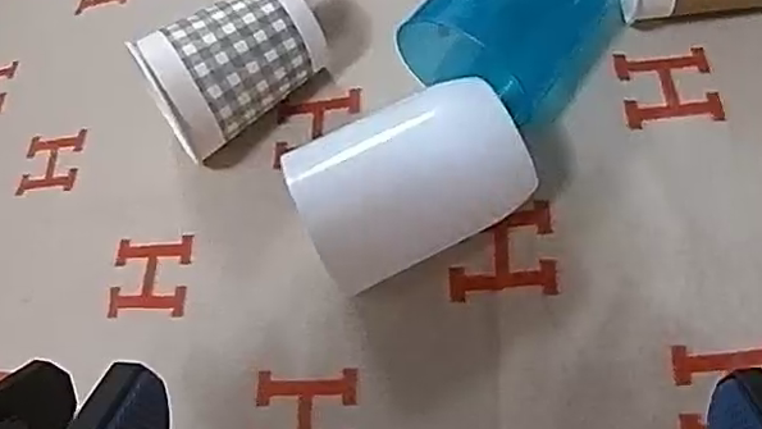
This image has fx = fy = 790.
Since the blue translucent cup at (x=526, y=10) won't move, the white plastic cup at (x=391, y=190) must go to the right in the image to meet it.
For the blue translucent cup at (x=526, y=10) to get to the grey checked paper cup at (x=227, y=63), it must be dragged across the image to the left.
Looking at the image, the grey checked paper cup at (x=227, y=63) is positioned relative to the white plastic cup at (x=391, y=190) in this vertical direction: up.
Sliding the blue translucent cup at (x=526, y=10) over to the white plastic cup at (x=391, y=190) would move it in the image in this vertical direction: down.
